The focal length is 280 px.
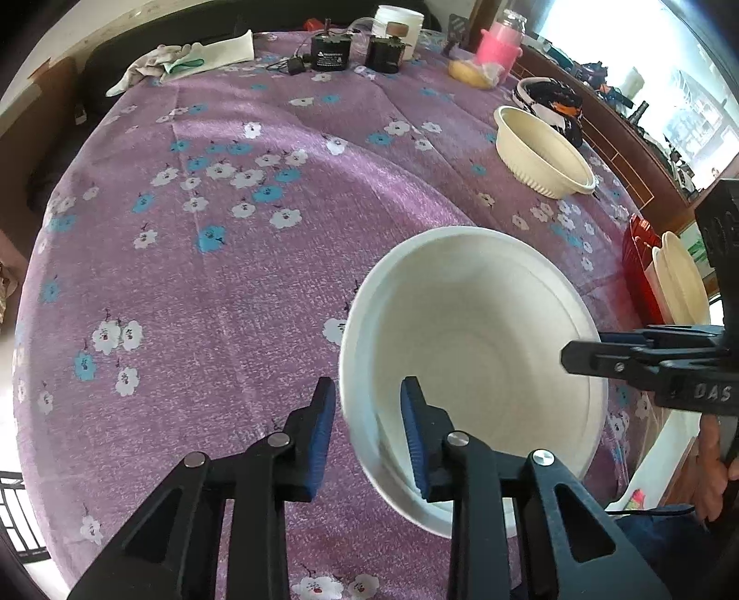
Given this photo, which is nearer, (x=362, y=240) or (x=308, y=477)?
(x=308, y=477)

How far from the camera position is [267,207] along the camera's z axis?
18.7cm

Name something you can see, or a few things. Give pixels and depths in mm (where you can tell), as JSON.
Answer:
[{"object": "purple flowered cloth", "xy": [231, 277], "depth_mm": 162}, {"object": "red tray", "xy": [638, 277]}, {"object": "pink container", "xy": [499, 46]}, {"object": "cream ribbed bowl", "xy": [545, 157]}, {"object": "white bowl", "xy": [476, 342], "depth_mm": 160}]

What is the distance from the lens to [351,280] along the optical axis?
0.574 ft

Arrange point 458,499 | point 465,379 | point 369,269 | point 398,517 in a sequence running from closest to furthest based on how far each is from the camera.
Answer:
point 458,499 < point 398,517 < point 465,379 < point 369,269

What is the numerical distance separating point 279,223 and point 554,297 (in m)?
0.184

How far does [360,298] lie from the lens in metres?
0.110

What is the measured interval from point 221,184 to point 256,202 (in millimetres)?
41

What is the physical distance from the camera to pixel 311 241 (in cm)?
18.1

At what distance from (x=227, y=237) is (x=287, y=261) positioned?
49mm

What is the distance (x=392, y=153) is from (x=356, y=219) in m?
0.094

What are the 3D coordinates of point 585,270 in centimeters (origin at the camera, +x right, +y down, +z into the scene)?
(22.3, -4.1, 22.6)

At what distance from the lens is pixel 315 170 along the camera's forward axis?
0.684ft

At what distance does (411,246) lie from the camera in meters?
0.124

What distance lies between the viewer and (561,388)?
0.448ft

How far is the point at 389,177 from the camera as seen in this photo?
0.198 m

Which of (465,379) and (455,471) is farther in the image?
(465,379)

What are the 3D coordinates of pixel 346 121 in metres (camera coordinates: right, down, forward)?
(-0.023, -0.194, 0.244)
